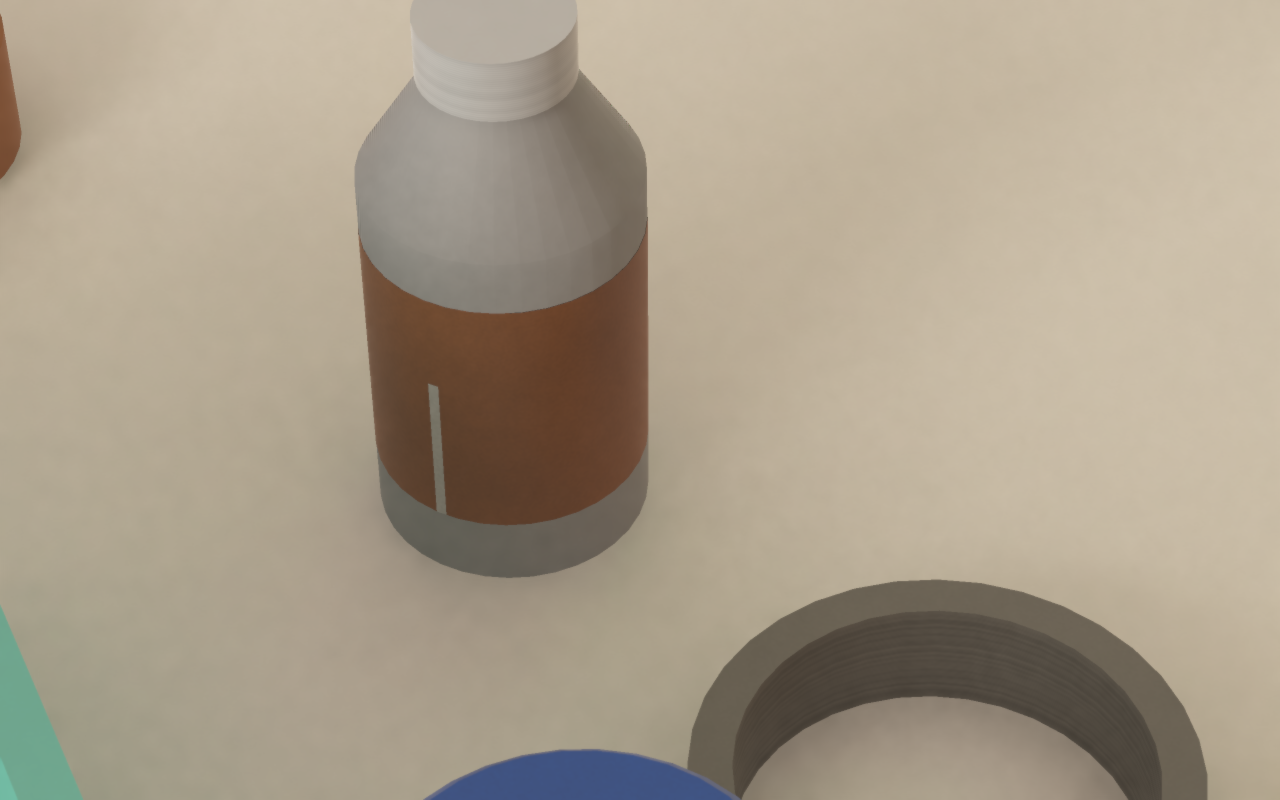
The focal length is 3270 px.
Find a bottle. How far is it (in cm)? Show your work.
Pixel: (505, 294)
Edge pixels: (363, 289), (647, 287)
Apparent span = √((647 − 363)² + (289 − 287)²) = 284 px
True span ≈ 5.3 cm
Depth = focal length × true span / apparent span = 3270 × 5.3 / 284 = 61.0 cm
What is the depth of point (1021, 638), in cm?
60.7
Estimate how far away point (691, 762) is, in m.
0.581
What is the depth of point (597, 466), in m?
0.634
